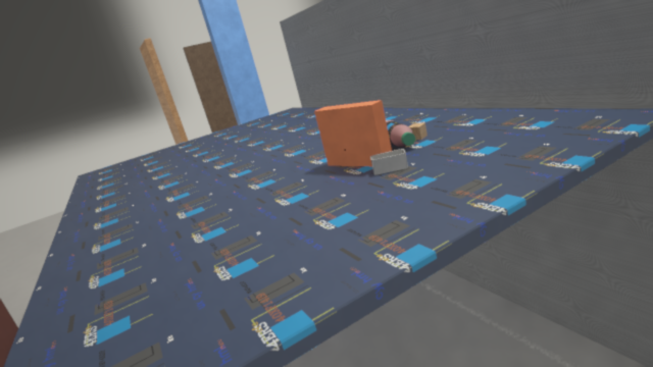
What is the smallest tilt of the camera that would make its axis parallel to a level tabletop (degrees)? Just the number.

18

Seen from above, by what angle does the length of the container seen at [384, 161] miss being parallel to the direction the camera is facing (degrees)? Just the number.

83

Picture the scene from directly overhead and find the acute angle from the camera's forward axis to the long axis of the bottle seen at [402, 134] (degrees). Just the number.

6

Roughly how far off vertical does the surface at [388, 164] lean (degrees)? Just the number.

0

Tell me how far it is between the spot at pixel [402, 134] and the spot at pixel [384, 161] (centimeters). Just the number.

14.9

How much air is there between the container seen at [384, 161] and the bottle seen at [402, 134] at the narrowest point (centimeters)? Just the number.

8.4

